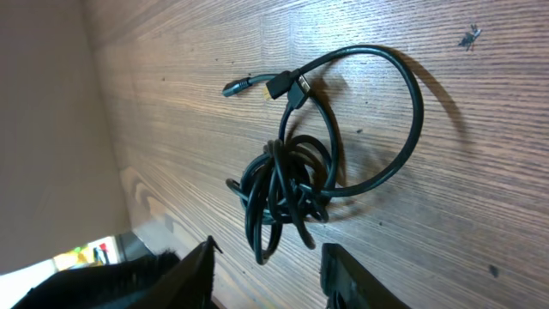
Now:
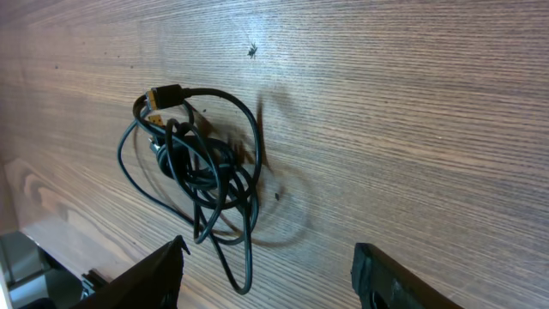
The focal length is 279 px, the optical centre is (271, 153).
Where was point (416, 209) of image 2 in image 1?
out of view
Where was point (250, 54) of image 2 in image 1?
[461, 43]
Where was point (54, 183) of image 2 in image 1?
[160, 194]
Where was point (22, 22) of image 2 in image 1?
[133, 36]
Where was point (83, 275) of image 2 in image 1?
hidden
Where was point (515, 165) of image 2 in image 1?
out of view
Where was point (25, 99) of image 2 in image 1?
[135, 112]
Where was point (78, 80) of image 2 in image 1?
[185, 91]
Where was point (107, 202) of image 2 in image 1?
[214, 223]
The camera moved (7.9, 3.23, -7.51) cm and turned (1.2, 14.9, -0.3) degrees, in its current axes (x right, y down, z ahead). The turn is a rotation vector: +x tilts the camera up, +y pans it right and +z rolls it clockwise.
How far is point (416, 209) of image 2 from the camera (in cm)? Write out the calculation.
In image 1: out of view, so can't triangulate
Depth ≈ 20.1 cm
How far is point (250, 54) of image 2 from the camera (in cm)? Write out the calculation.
In image 1: (461, 43)
Lens distortion: small
Corrected for the turn = (461, 43) rotated by (-1.2, -14.9, 0.3) degrees = (369, 64)
Parallax in x = 369 − 250 = 119 px
Pixels from centre = 369 − 271 = 98 px
Depth = (focal length × move right − pixels from centre × move ahead) / parallax = (279 × 7.9 − 98 × (-7.51)) / 119 = (2204.1 − (-735.98)) / 119 = 2940.08 / 119 = 24.7 cm
